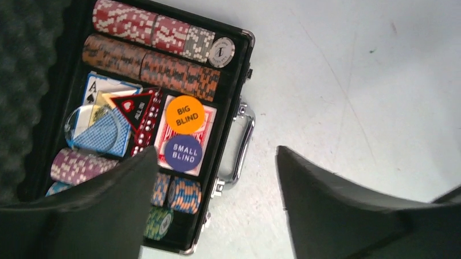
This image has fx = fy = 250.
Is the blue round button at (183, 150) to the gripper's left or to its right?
The answer is left.
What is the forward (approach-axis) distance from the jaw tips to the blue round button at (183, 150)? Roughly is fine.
That'd be 9 centimeters.
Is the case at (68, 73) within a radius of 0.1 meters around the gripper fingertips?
no
